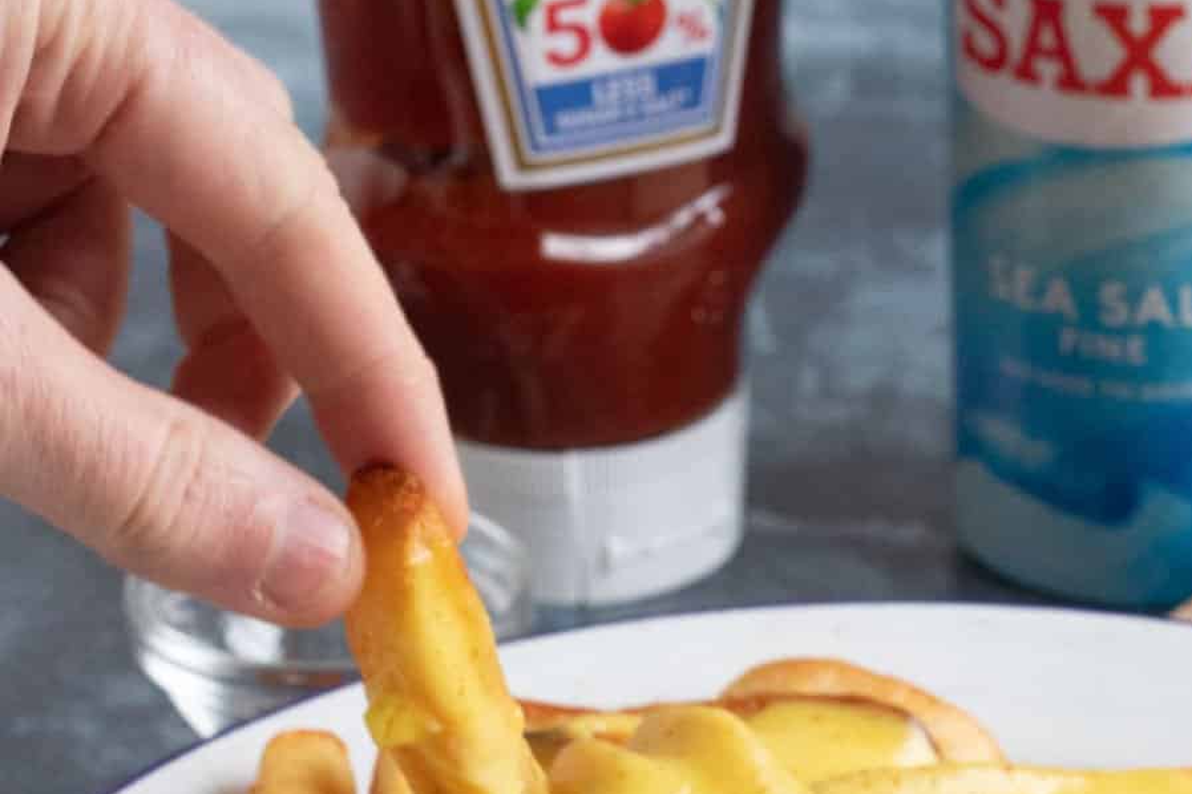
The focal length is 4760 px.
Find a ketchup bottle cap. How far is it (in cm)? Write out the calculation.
Position in the image: (618, 507)
Opposite edges: (475, 525), (742, 489)
Span in the image = √((742 - 475)² + (525 - 489)²) = 269 px
Real span ≈ 4.8 cm
Distance = focal length × real span / span in the image = 4760 × 4.8 / 269 = 84.9 cm
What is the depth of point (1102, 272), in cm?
79.2
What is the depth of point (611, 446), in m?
0.84
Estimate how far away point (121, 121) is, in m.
0.64
